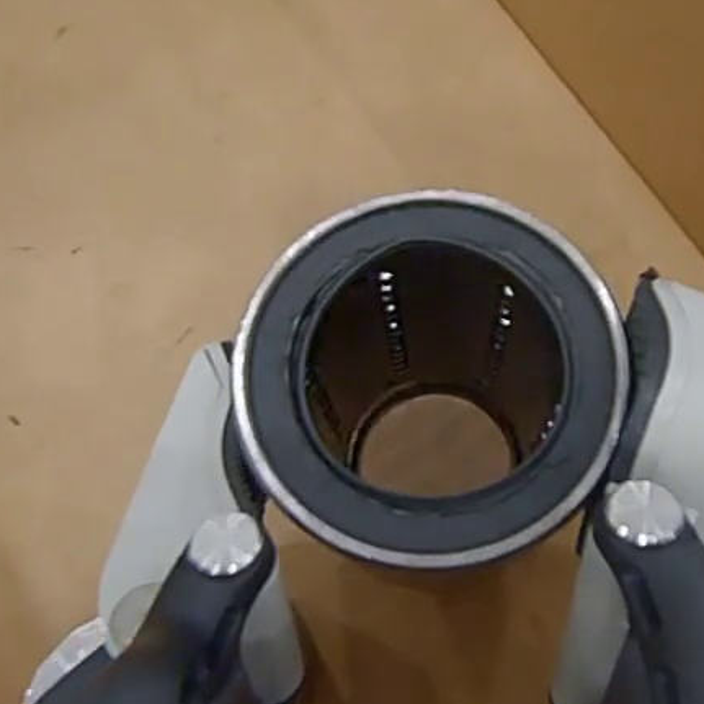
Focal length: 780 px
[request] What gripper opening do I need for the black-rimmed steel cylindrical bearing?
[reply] 5.2 cm.
